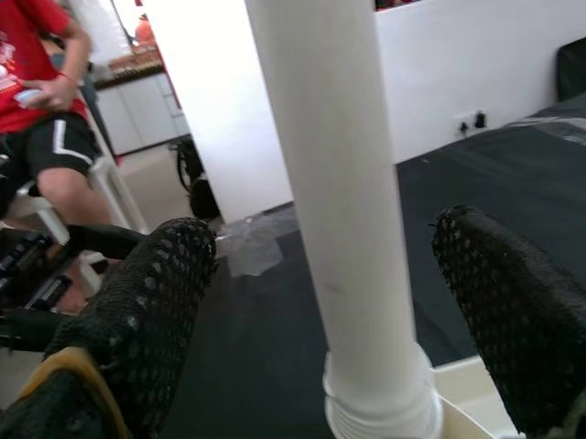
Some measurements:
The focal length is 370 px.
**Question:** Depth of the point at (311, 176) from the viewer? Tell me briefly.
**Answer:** I'd say 4.6 inches.

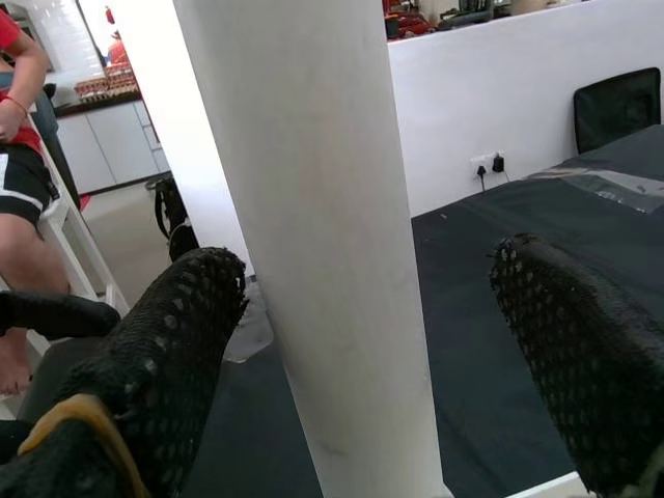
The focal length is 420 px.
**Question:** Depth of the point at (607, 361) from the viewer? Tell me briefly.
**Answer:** I'd say 2.4 inches.

